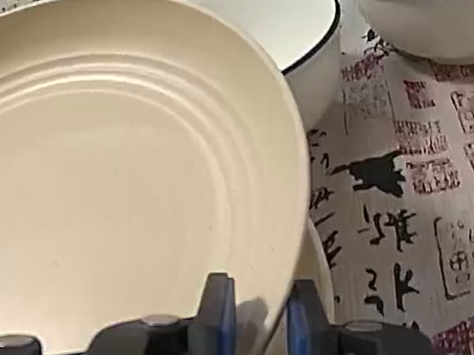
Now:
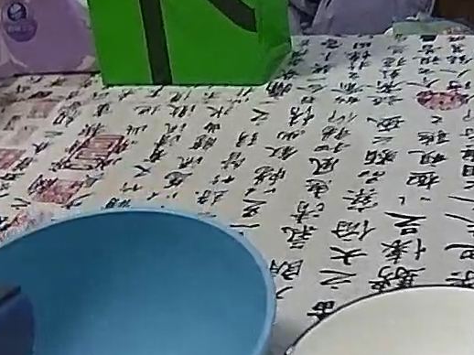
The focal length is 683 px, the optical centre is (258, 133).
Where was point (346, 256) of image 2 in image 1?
hidden
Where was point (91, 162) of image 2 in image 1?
out of view
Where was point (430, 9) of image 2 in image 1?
out of view
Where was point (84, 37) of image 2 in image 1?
out of view
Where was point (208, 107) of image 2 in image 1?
out of view
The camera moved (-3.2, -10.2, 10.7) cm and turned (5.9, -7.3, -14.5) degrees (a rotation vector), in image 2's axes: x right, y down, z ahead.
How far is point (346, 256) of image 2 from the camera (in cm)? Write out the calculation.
Same point in image 1: hidden, so can't triangulate
Estimated depth ≈ 39.3 cm
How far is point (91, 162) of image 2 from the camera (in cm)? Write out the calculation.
Same point in image 1: out of view, so can't triangulate
Estimated depth ≈ 54.0 cm
